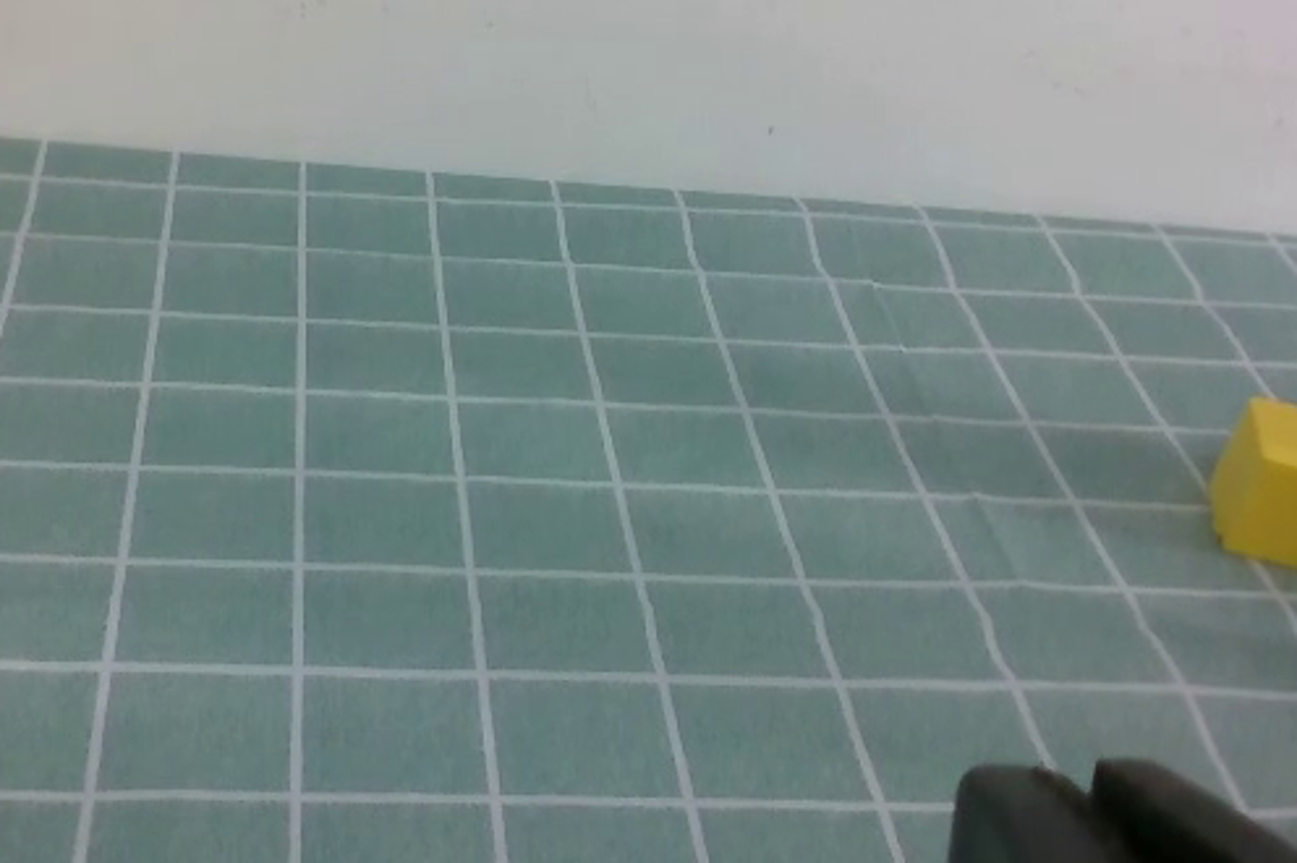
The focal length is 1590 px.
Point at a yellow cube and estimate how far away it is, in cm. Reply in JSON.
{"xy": [1261, 466], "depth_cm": 47.6}
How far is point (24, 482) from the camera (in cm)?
45.9
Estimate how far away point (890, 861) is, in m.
0.382
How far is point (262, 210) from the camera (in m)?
0.592
